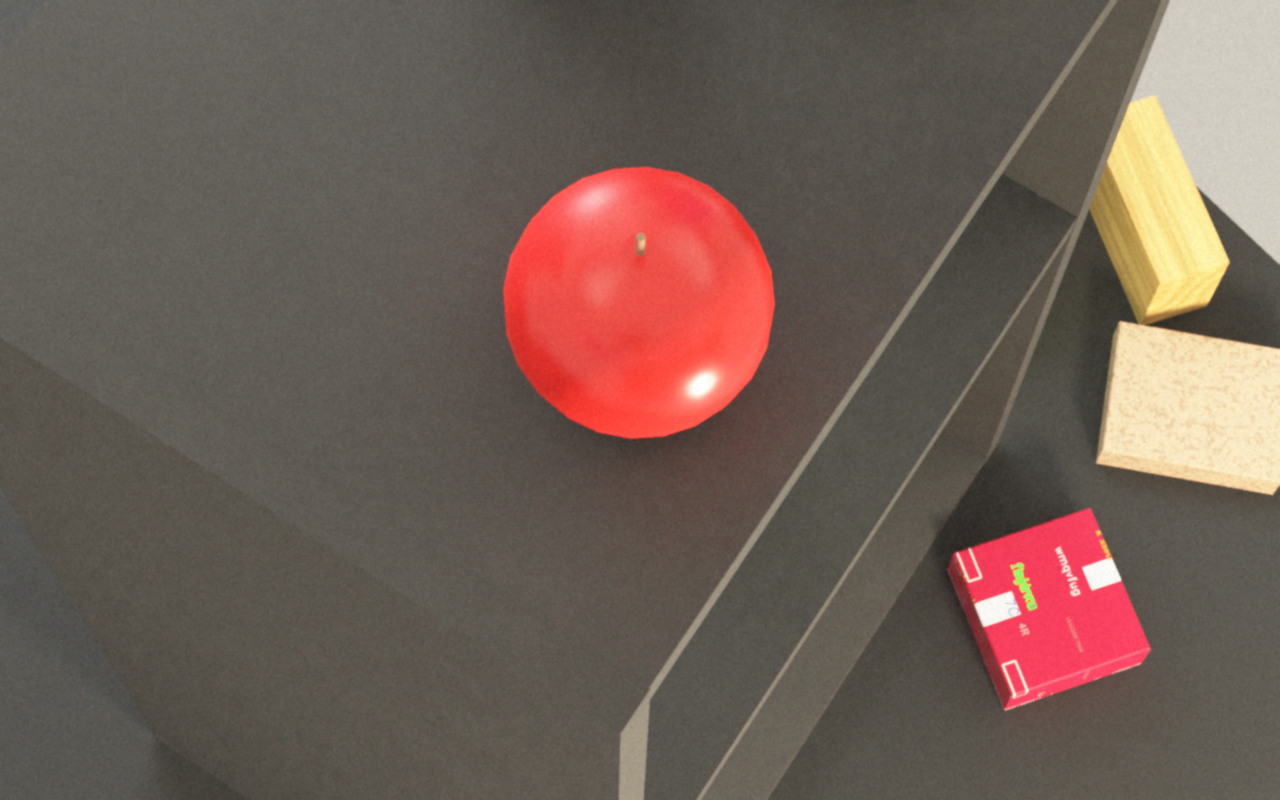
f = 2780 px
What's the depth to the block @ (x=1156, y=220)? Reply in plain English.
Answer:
Maybe 57.3 inches.
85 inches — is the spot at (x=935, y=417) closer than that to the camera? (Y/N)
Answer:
Y
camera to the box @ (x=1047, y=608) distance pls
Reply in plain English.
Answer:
Roughly 55.5 inches.
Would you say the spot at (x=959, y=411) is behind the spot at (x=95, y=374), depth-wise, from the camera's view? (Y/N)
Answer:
Y
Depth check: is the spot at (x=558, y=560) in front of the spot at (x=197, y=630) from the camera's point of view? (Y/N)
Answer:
Y
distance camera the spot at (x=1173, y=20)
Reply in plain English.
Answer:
Somewhere near 96.4 inches.
